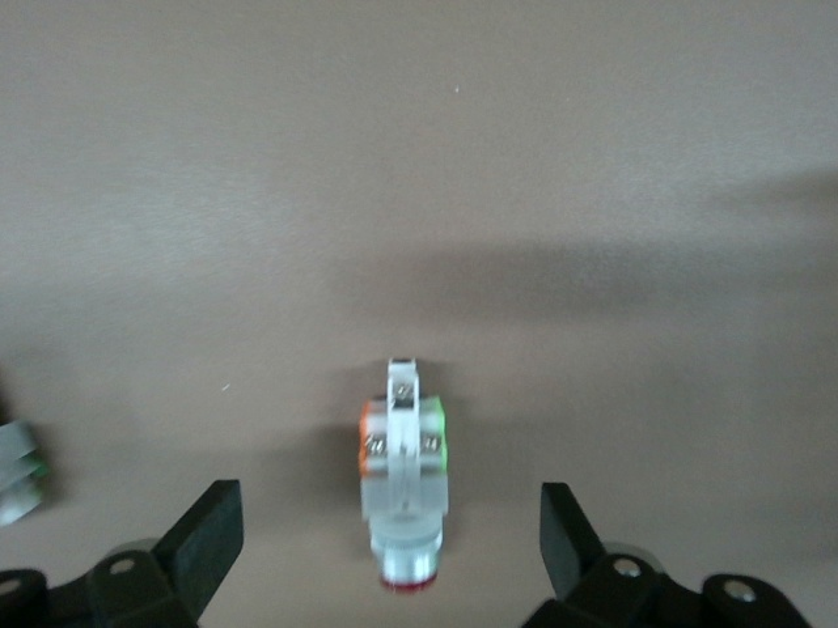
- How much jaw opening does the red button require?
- 1.2 in
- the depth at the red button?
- 6.8 in
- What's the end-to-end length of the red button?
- 3.3 in
